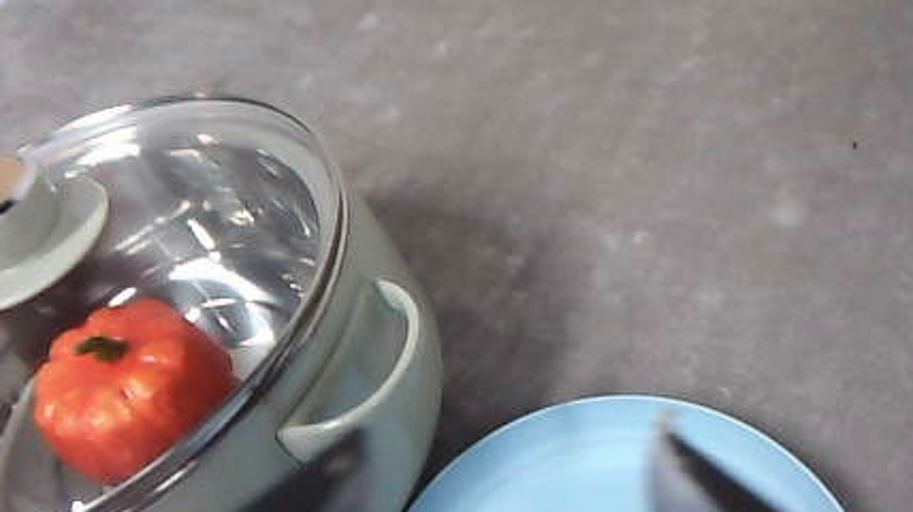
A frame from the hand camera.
Prompt: Sweeping your gaze from the left side of the picture, which of the orange-red pumpkin or the pot handle would you notice earlier?
Response: the orange-red pumpkin

Prompt: From the camera's view, the space between the pot handle and the orange-red pumpkin lies on which side of the pot handle, left or right?
Response: left

